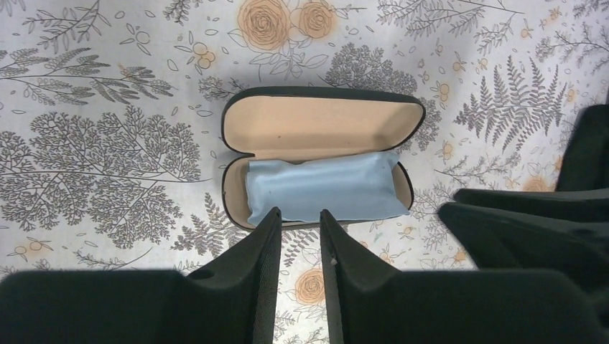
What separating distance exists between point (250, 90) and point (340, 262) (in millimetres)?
144

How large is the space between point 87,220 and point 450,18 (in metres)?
0.34

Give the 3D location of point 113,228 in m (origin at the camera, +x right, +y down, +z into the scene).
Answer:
(-0.145, 0.040, 0.229)

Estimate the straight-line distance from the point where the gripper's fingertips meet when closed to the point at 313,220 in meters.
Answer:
0.08

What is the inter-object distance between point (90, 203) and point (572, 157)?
0.51 meters

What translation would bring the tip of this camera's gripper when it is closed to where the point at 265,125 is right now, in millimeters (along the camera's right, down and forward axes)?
(-30, -58, 95)

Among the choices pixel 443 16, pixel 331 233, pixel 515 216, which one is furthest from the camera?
pixel 443 16

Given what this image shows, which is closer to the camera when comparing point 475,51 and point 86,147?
point 86,147

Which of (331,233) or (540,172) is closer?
(331,233)

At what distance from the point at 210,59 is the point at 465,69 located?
23.6cm

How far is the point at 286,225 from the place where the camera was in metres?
0.22

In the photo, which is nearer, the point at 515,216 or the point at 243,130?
the point at 515,216

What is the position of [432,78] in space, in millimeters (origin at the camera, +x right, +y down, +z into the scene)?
(118, -91, 287)

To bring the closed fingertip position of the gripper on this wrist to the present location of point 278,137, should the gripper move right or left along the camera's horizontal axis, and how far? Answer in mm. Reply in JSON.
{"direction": "left", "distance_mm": 20}

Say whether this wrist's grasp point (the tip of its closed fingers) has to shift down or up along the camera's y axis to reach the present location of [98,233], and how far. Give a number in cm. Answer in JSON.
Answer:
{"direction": "down", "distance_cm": 2.4}

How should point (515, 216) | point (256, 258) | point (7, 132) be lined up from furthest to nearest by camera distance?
1. point (7, 132)
2. point (515, 216)
3. point (256, 258)

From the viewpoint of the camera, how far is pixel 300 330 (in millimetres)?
309

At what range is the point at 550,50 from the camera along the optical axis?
32.6 centimetres

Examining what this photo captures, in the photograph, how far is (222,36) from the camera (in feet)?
0.73

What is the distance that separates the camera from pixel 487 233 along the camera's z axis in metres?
0.19

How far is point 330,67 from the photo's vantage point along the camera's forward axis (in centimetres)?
25.3

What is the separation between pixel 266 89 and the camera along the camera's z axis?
0.651ft

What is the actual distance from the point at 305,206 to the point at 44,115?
18.6 centimetres

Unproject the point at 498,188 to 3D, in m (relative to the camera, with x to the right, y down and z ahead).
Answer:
(0.221, 0.016, 0.352)

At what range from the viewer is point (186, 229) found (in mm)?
247

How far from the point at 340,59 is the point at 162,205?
0.18 meters
